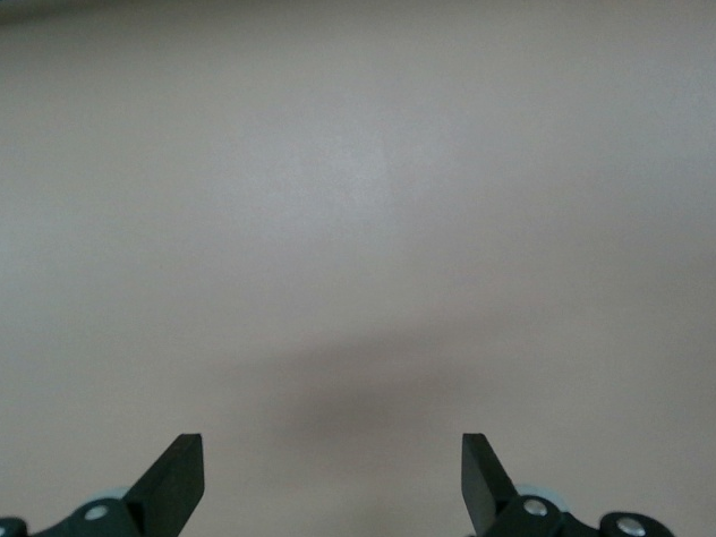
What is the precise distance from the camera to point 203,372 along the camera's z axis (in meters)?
0.601

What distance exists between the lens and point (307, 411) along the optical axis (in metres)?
0.602

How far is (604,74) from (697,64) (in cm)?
11.9

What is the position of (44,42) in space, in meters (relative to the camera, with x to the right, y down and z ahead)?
(-0.402, -0.290, 0.567)

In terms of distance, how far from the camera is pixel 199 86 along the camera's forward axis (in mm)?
563

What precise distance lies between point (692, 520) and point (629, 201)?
448 mm

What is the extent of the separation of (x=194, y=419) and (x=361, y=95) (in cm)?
49.1

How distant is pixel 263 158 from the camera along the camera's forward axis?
1.872 ft

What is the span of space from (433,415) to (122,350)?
43.5 cm

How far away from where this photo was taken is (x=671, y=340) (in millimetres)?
583

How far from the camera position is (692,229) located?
1.883 ft

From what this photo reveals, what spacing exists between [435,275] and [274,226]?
223 millimetres

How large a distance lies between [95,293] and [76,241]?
74mm

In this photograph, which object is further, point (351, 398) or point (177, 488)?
point (351, 398)

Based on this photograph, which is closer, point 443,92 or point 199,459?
point 199,459

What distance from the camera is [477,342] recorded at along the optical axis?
59.2cm

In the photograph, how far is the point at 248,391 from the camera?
0.601 metres

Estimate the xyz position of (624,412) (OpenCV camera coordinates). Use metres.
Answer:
(0.366, 0.199, 0.592)

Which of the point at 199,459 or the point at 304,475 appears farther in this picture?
the point at 304,475

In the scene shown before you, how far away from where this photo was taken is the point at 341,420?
23.69 inches

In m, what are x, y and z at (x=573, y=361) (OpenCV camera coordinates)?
(0.294, 0.127, 0.590)
